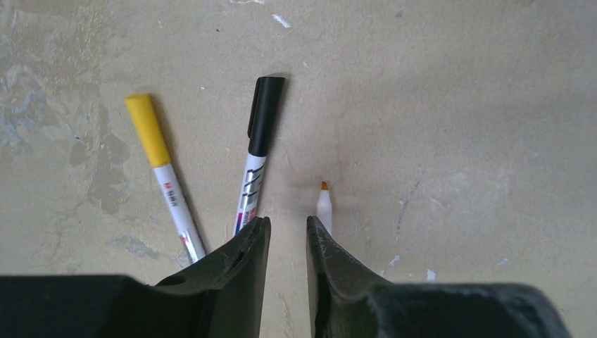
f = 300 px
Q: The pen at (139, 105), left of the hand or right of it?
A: Left
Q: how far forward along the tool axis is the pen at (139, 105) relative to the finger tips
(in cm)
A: 5.7 cm
